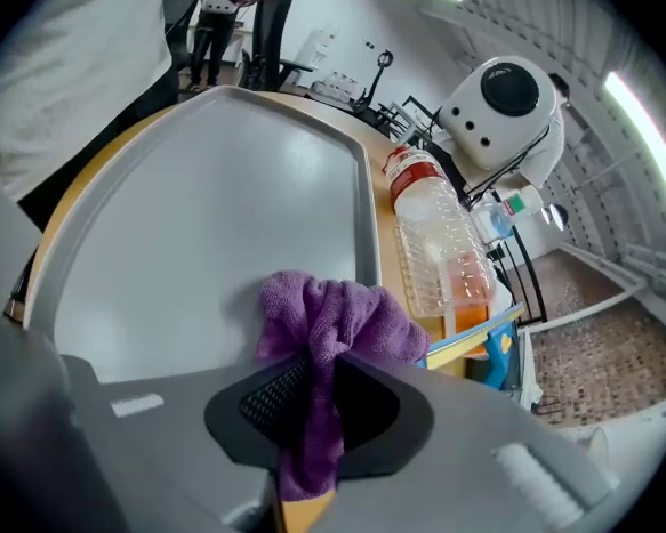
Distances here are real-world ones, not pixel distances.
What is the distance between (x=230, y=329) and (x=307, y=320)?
0.06 meters

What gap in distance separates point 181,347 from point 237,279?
0.220 feet

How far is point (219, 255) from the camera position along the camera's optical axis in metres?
0.13

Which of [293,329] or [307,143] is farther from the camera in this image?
[307,143]

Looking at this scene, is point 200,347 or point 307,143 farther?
point 307,143

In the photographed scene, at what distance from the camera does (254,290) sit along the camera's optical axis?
0.434 feet

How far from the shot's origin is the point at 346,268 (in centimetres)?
19.0

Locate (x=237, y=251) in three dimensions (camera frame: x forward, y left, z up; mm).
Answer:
(136, 83, 13)

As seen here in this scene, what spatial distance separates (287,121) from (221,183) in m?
0.20

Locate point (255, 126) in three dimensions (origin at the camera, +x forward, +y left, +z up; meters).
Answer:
(0.204, 0.117, 0.216)

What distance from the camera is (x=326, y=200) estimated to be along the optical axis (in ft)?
0.70

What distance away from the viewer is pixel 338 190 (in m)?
0.24

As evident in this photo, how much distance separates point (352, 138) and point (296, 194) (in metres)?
0.20

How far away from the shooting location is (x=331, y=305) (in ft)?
0.36

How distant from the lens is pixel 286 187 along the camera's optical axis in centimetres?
18.9

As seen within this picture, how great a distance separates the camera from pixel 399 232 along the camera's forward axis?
0.28m

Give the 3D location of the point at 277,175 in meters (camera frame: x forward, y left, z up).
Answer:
(0.189, 0.068, 0.112)

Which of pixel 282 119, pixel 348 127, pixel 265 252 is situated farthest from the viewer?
pixel 348 127

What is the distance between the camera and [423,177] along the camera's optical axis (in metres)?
0.24

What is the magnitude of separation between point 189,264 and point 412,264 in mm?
278

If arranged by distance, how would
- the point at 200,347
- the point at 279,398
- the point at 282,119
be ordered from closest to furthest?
1. the point at 279,398
2. the point at 200,347
3. the point at 282,119

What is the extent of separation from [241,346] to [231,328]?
1.6 centimetres

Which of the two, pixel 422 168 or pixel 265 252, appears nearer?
pixel 265 252
